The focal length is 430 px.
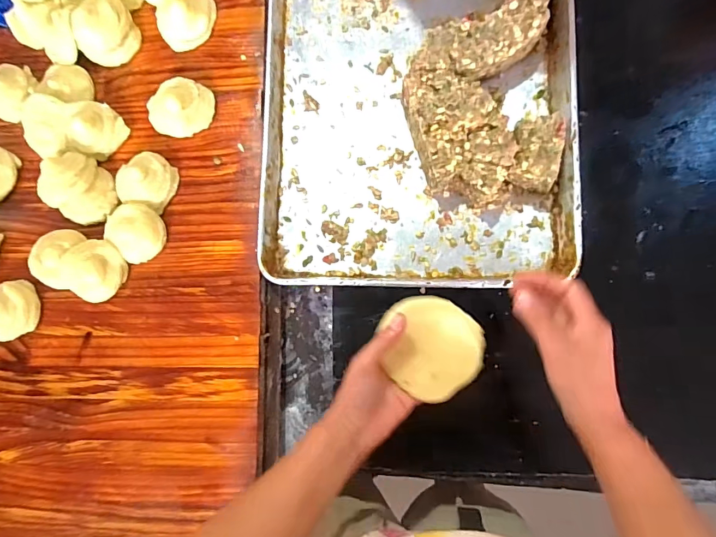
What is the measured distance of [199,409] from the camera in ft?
1.803

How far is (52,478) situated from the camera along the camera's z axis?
56.8 centimetres

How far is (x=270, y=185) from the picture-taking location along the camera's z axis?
579 millimetres

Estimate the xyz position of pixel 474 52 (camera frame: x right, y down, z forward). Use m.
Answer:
(0.149, -0.279, 0.563)

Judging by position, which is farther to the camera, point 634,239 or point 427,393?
point 634,239

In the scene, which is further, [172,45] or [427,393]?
[172,45]

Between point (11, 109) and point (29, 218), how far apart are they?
0.163 meters

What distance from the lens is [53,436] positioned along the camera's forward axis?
0.564 m

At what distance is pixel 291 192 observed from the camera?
609mm

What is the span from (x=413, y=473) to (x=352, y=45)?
2.005ft

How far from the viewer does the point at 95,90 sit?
608 millimetres

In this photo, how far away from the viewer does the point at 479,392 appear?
1.962ft

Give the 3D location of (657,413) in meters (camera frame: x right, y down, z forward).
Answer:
(0.369, 0.179, 0.549)

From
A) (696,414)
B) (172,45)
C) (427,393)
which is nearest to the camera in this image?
(427,393)

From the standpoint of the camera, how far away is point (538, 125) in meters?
0.549

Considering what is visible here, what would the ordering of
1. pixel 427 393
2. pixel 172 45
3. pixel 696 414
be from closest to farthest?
pixel 427 393
pixel 696 414
pixel 172 45

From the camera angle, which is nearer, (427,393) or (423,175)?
(427,393)

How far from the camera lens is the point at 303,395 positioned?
59.7 centimetres

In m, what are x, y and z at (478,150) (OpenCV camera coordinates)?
(0.150, -0.149, 0.548)

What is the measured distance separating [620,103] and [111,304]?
74.8 cm

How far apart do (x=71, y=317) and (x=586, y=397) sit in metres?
0.625

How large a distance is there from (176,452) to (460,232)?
1.548ft

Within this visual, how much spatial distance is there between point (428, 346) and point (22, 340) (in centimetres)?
55.8
